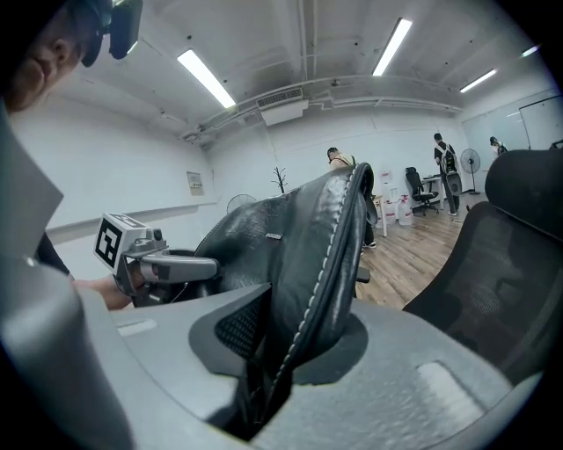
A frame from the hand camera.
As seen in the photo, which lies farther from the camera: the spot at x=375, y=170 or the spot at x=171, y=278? spot at x=375, y=170
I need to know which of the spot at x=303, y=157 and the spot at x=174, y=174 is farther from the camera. spot at x=303, y=157
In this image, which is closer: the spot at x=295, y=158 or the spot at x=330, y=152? spot at x=330, y=152
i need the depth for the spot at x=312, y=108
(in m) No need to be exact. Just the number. 2.6
